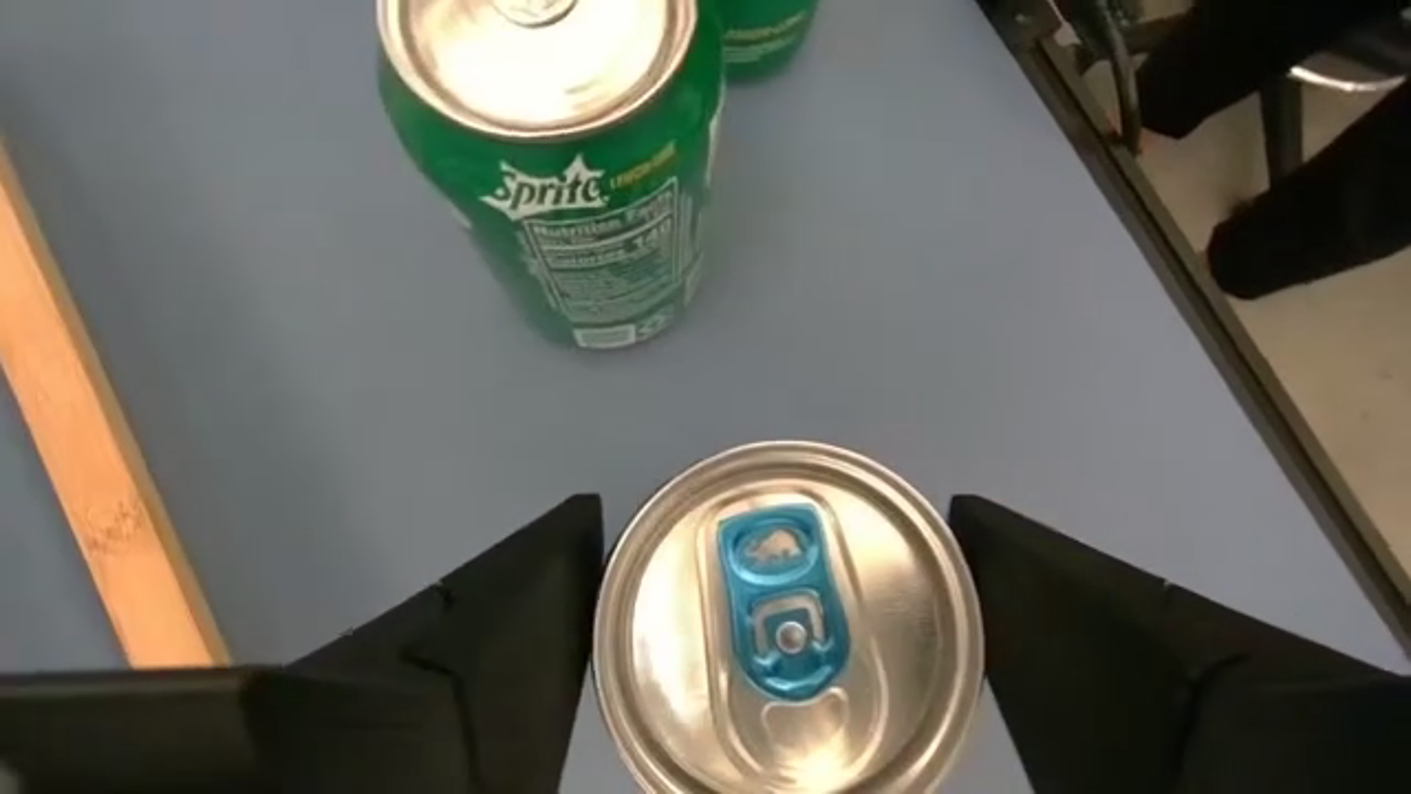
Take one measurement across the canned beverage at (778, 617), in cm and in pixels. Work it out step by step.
True size ≈ 4.9 cm
Edges: (596, 617), (979, 617)
Apparent size = 979 − 596 = 383 px
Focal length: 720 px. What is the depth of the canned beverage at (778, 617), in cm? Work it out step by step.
Distance = focal length × true size / apparent size = 720 × 4.9 / 383 = 9.2 cm
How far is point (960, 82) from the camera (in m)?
0.283
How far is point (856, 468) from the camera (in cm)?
9.7
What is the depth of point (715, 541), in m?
0.096
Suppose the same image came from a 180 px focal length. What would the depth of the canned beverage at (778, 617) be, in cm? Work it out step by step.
Distance = focal length × true size / apparent size = 180 × 4.9 / 383 = 2.3 cm
